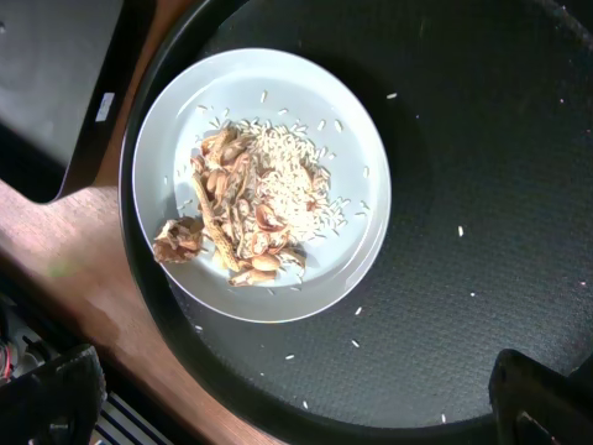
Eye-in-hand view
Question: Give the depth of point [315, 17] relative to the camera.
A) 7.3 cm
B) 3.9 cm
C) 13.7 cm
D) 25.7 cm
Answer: D

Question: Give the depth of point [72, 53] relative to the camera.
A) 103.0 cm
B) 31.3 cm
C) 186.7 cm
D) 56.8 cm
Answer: B

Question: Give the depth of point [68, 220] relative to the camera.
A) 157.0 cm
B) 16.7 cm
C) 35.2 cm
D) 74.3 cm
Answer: C

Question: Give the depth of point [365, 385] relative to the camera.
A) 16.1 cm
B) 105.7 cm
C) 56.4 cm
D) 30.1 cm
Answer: D

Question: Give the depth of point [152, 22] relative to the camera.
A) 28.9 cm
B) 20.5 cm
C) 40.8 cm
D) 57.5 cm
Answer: A

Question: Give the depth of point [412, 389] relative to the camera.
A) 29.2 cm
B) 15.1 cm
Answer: A

